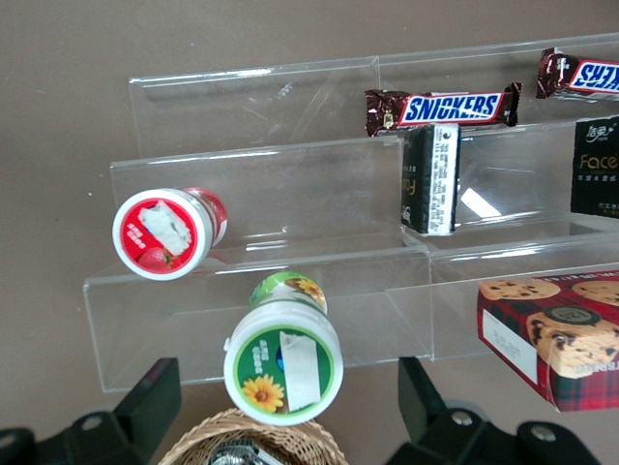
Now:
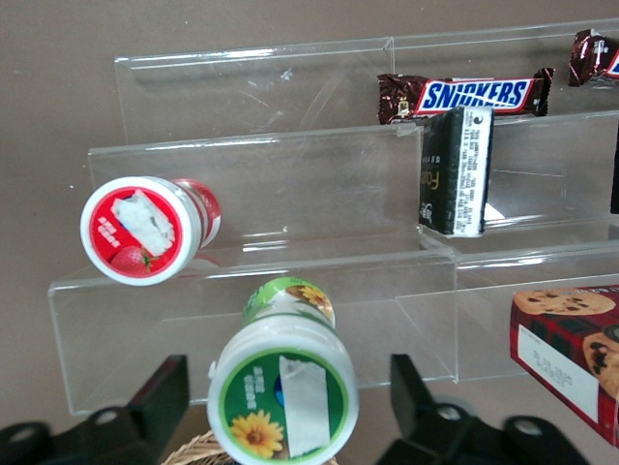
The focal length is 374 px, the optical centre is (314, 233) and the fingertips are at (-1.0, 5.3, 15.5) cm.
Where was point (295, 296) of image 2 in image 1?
[292, 287]
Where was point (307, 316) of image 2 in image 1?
[301, 301]
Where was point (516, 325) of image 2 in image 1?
[481, 310]
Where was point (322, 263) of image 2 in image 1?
[316, 259]
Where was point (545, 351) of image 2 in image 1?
[501, 330]
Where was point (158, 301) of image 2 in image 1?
[177, 294]
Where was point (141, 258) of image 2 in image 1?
[163, 257]
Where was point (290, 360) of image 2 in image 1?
[288, 335]
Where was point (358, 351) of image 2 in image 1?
[347, 334]
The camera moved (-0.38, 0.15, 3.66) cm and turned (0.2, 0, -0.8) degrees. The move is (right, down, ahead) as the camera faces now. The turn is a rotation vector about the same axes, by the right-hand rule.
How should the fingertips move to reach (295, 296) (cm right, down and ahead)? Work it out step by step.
In image 1: (292, 287)
Lens distortion: small
Corrected for the turn = (292, 287) rotated by (-0.2, 0, 0.8) degrees = (291, 288)
Parallax in y = 288 - 296 = -8 px, too small to triangulate
Depth by eye ≈ 18.3 cm
Right of the camera = (x - centre x) × depth / focal length = (295 - 314) × 18.3 / 374 = -0.9 cm
Down from the camera = (y - centre y) × depth / focal length = (296 - 233) × 18.3 / 374 = 3.1 cm
Offset = (right, down, depth) - fingertips = (-0.9, 3.1, 18.3) - (-1.0, 5.3, 15.5) = (0.1, -2.2, 2.8) cm
Between the fingers? no
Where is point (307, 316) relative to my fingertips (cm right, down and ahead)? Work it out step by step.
In image 1: (301, 301)
Lens distortion: small
Corrected for the turn = (301, 301) rotated by (-0.2, 0, 0.8) degrees = (300, 302)
Parallax in y = 302 - 316 = -14 px
Pixels from centre = 302 - 233 = 69 px
Depth = (focal length × move down - pixels from centre × move ahead) / parallax = (374 × 0.15 - 69 × 3.66) / (-14) = (56.1 - 252.54) / (-14) = -196.44 / (-14) = 14.0 cm
Right of the camera = (x - centre x) × depth / focal length = (307 - 314) × 14.0 / 374 = -0.3 cm
Down from the camera = (y - centre y) × depth / focal length = (316 - 233) × 14.0 / 374 = 3.1 cm
Offset = (right, down, depth) - fingertips = (-0.3, 3.1, 14.0) - (-1.0, 5.3, 15.5) = (0.7, -2.2, -1.5) cm
Between the fingers? no
